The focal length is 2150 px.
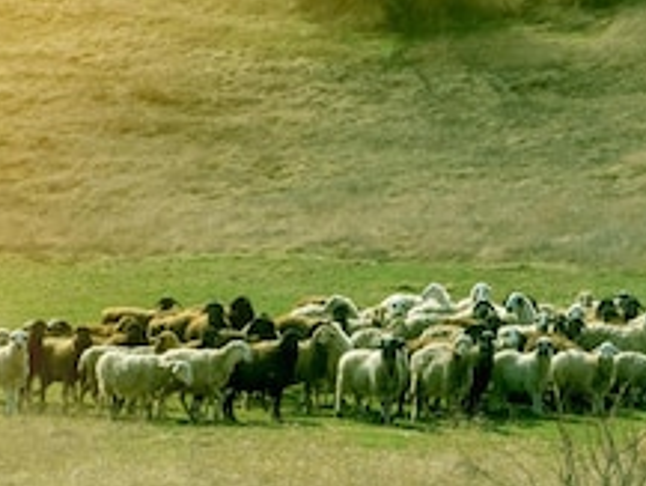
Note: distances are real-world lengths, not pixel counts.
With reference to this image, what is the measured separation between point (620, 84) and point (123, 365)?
133ft

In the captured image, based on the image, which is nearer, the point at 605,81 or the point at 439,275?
the point at 439,275

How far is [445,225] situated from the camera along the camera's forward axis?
53.7 m

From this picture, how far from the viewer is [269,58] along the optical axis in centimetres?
7269

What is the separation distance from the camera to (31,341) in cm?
3377

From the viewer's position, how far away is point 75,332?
3481cm

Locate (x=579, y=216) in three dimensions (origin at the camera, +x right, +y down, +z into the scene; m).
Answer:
(6.46, -0.68, 54.34)

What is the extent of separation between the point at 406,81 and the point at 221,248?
20331 millimetres

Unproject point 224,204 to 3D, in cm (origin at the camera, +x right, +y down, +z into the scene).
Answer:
(-260, -103, 5701)

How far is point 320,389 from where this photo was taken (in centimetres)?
3437

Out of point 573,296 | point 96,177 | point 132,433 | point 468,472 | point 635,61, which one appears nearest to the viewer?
point 468,472

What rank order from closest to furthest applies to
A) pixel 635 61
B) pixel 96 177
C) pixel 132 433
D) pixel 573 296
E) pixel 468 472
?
1. pixel 468 472
2. pixel 132 433
3. pixel 573 296
4. pixel 96 177
5. pixel 635 61

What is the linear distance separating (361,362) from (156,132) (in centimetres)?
3376

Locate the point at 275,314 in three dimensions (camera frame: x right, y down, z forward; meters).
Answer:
(-0.96, 1.43, 43.20)

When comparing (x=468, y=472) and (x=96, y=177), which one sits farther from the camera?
(x=96, y=177)

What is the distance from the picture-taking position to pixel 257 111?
6677cm

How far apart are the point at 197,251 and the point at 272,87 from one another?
1830 centimetres

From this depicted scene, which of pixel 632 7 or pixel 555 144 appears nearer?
pixel 555 144

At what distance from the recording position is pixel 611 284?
46.8m

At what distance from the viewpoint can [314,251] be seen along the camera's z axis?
51.4 m

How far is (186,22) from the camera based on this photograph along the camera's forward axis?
77.0m

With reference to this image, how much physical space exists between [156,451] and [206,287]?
20.4m

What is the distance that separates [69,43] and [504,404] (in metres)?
45.2
